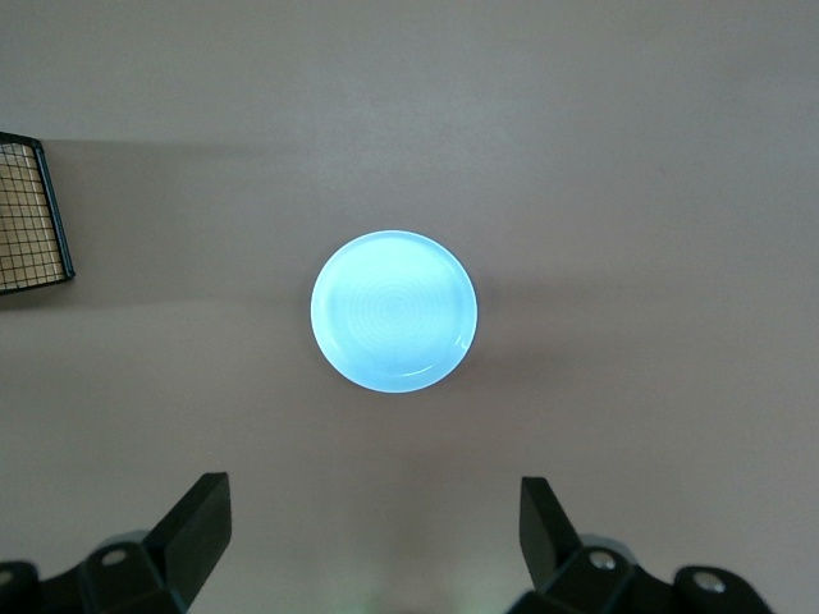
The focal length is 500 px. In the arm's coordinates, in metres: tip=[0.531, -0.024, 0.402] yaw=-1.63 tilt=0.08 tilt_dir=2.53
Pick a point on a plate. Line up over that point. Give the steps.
Plate: pixel (393, 306)
Spot straight below the gripper: (415, 295)
Gap right in the picture ~ -0.025 m
Gap up in the picture ~ -0.013 m
Picture right, in the arm's axes = (cos(yaw), sin(yaw)) = (cos(-1.63), sin(-1.63)) = (-0.059, -0.998)
Picture up, in the arm's axes = (-sin(yaw), cos(yaw)) = (0.998, -0.059)
Move = gap right * picture right + gap up * picture up = -0.025 * (-0.059, -0.998) + (-0.013) * (0.998, -0.059) = (-0.011, 0.026) m
Goal = tip + move = (0.531, -0.024) + (-0.011, 0.026) = (0.520, 0.002) m
Length of the move = sqrt((-0.011)**2 + 0.026**2) = 0.028 m
Already lined up (within 0.02 m)? 0.028 >= 0.02, so no
